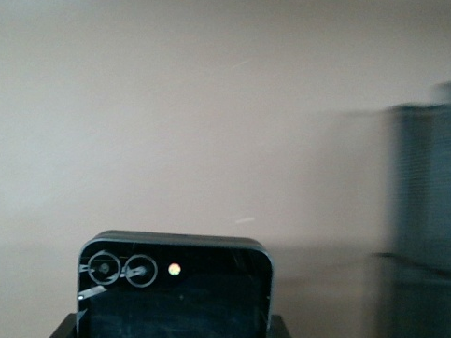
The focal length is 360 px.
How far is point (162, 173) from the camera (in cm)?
31.0
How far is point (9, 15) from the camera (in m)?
0.305
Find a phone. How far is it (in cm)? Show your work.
Pixel: (175, 305)
Opposite edges: (79, 325), (268, 327)
Span in the image = sqrt((268 - 79)**2 + (327 - 325)**2) = 189 px
Actual span ~ 7.0 cm
Depth = focal length * actual span / span in the image = 360 * 7.0 / 189 = 13.3 cm
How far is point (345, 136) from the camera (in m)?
0.318
